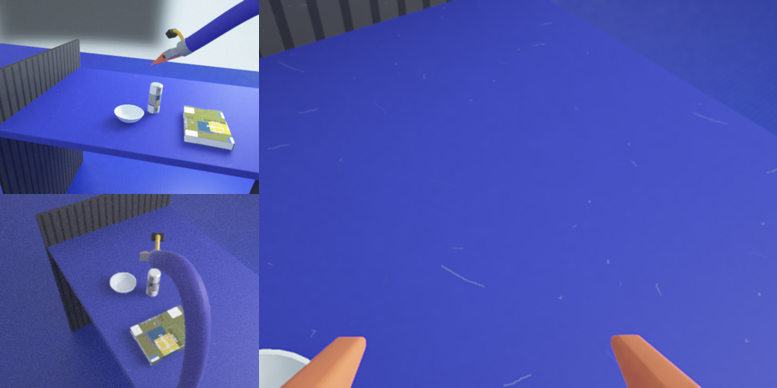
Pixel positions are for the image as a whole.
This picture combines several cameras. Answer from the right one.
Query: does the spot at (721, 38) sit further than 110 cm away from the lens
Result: yes
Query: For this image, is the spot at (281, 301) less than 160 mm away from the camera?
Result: no
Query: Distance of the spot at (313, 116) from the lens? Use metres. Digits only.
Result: 0.493
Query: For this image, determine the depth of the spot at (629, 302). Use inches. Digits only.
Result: 15.1
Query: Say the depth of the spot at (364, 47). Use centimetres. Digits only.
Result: 59.6
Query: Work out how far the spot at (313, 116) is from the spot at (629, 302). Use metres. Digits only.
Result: 0.397
